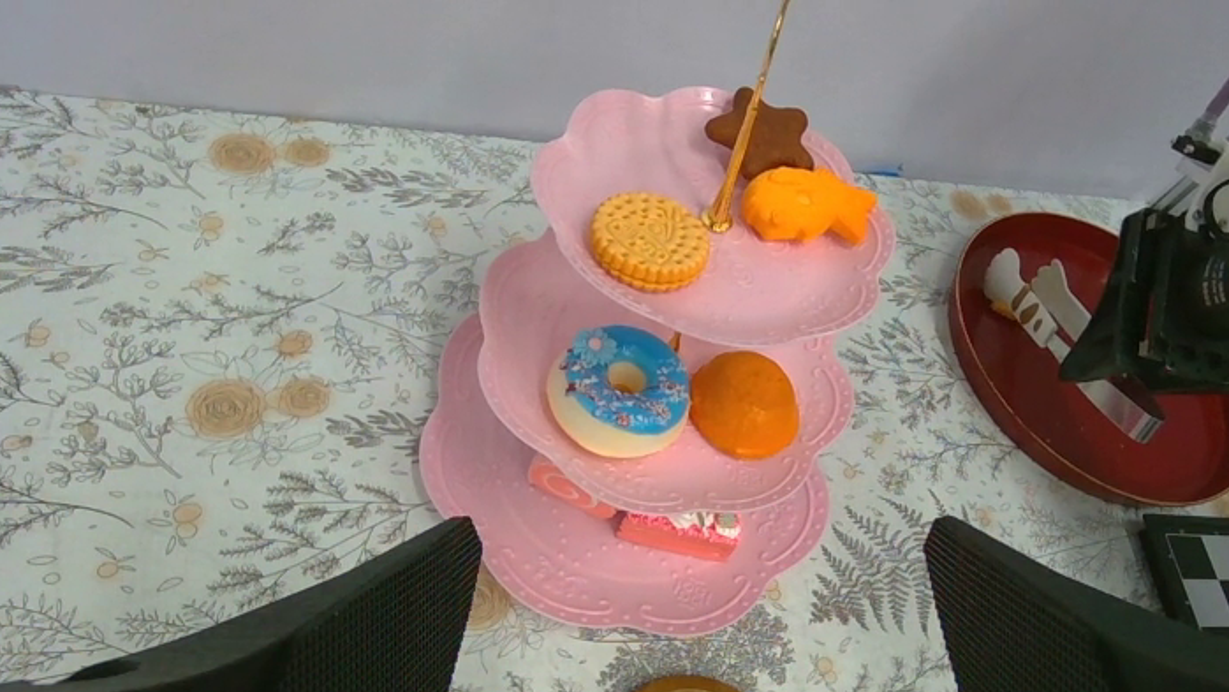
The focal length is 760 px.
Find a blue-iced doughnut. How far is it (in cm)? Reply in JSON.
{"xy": [617, 379], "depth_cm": 36.3}
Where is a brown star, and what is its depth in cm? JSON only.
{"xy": [777, 150], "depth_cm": 33.9}
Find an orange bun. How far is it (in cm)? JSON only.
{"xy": [747, 418], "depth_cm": 38.3}
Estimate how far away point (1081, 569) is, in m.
0.560
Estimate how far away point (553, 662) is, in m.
0.420
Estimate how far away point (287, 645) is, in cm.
8.3
